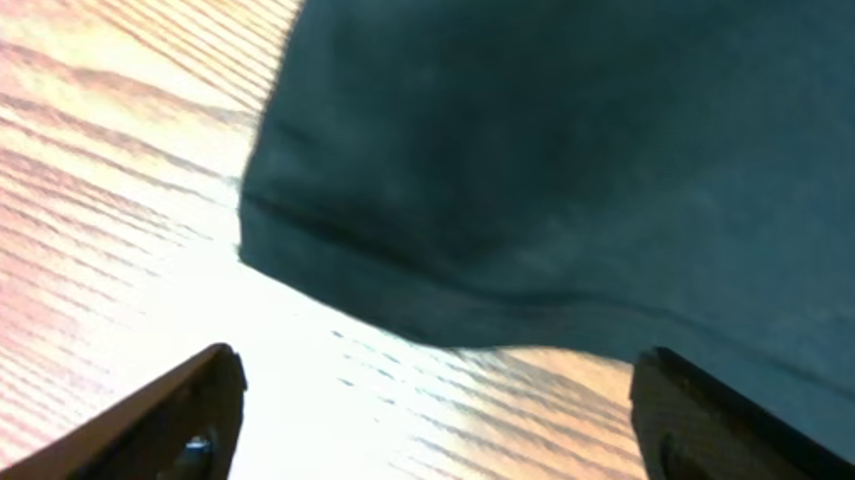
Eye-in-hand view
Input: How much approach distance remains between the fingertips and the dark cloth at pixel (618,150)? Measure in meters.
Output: 0.072m
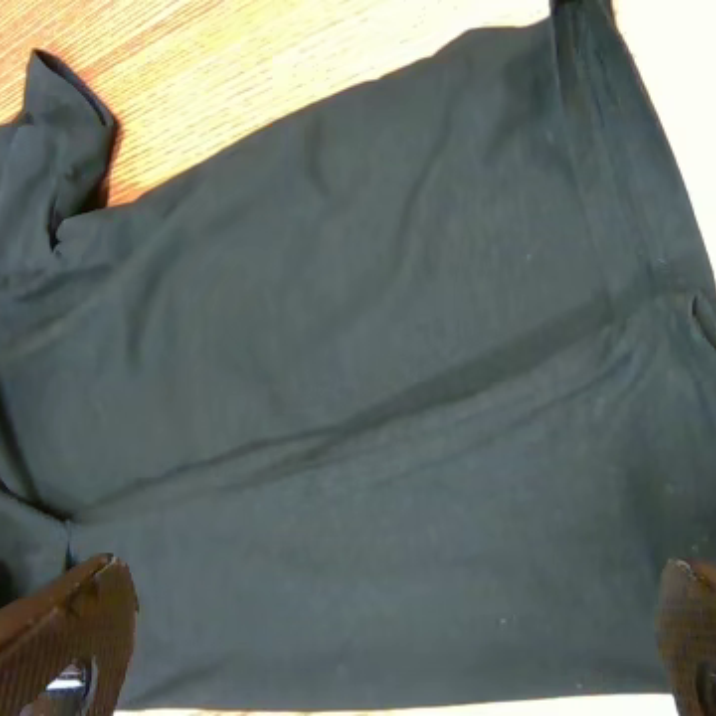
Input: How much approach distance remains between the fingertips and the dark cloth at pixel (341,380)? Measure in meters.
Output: 0.242m
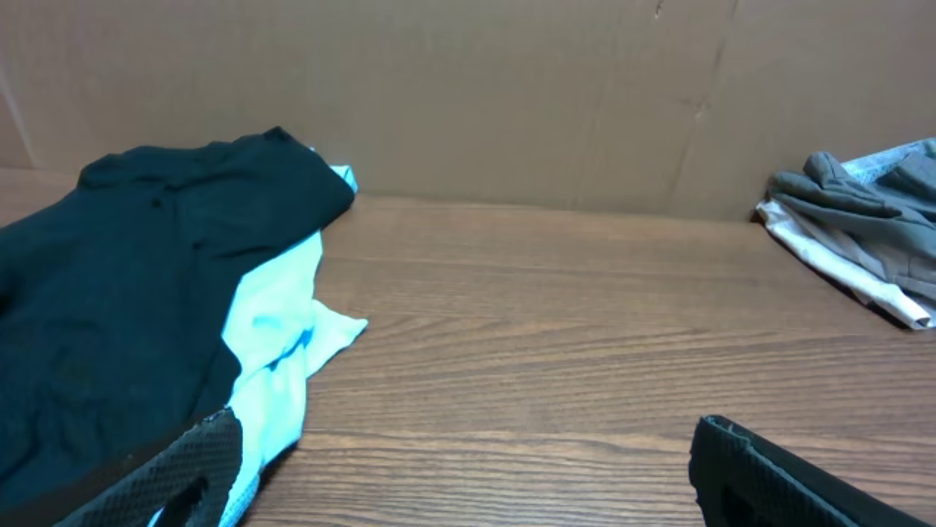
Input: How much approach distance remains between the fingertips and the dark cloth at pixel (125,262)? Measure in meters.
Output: 0.244m
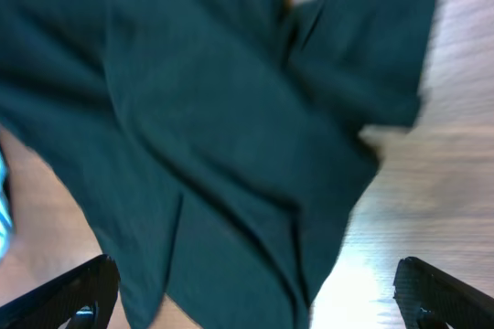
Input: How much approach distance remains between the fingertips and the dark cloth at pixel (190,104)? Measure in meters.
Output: 0.227m
